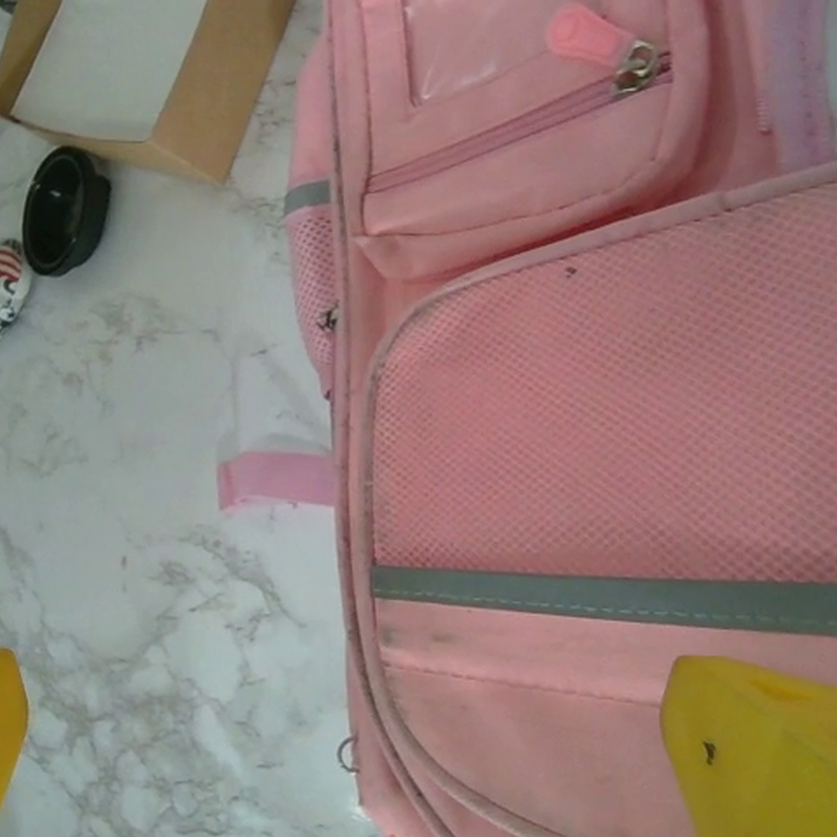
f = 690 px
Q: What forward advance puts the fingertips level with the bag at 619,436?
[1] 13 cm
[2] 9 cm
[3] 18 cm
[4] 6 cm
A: 2
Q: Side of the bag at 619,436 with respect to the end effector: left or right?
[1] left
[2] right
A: 2
